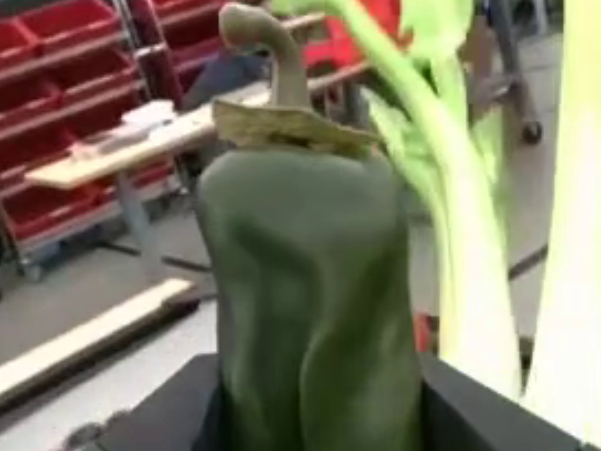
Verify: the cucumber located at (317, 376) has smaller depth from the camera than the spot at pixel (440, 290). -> Yep
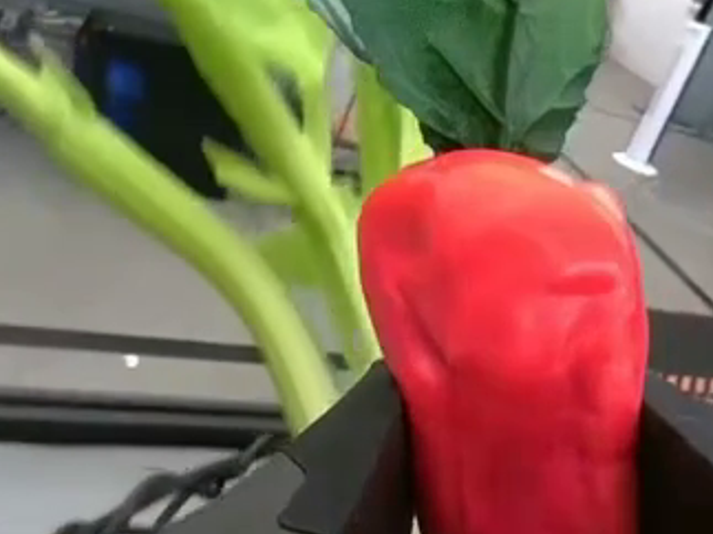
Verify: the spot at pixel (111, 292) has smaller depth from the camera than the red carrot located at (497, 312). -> Nope
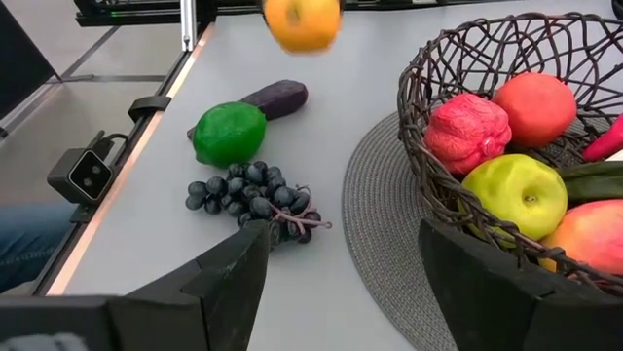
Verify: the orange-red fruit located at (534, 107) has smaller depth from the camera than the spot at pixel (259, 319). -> Nope
